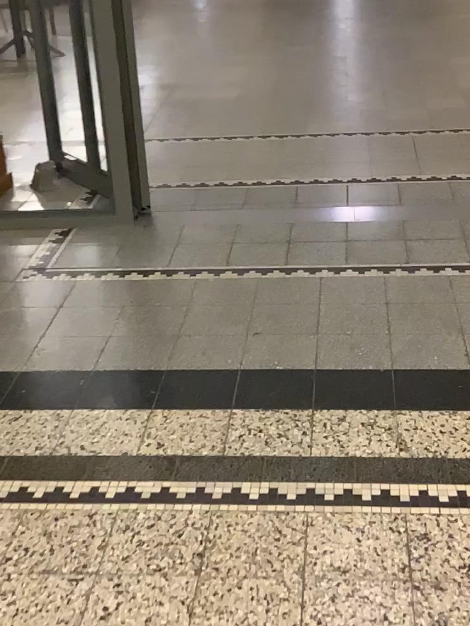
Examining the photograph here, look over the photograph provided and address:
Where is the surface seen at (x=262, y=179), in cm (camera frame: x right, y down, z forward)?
(11, -55, 415)

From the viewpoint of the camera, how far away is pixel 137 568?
2051mm

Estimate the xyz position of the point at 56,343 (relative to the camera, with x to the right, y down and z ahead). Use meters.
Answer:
(-0.51, 0.08, 2.94)

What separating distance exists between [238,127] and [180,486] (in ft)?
9.15

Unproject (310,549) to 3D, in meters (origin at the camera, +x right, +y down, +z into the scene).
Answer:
(0.15, 0.46, 2.07)

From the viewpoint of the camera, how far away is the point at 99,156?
401 cm

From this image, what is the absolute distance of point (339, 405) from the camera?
100 inches

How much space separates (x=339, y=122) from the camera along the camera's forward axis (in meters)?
4.75

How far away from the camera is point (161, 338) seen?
2.93 metres

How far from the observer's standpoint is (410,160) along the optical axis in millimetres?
4254

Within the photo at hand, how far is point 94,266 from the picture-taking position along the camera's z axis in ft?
11.3

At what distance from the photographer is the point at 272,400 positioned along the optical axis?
8.47 feet

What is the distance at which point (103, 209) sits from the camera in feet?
12.7
